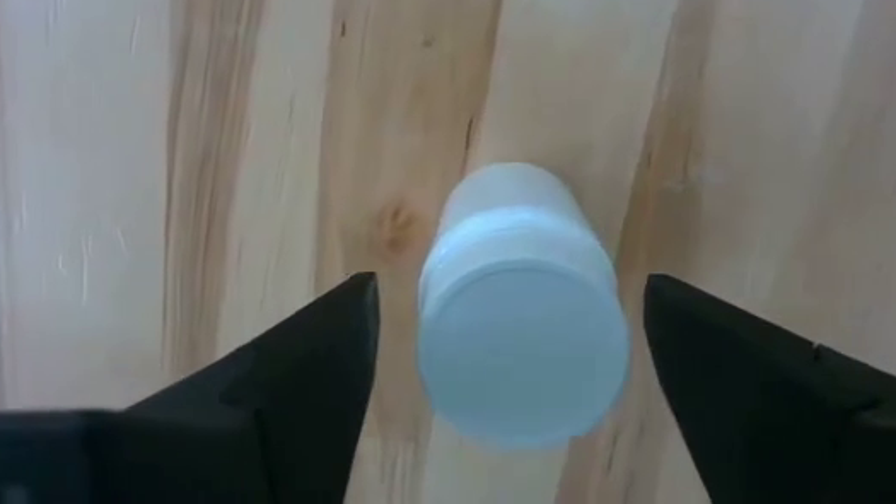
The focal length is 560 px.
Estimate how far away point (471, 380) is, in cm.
8.4
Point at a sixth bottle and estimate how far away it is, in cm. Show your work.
Position in the image: (521, 308)
Edges: (418, 304), (620, 304)
Size in pixels = 620 − 418 = 202 px
Actual size ≈ 3.0 cm
Depth = focal length × actual size ÷ size in pixels = 560 × 3.0 ÷ 202 = 8.3 cm
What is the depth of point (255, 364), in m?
0.068
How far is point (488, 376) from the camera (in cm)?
8.4
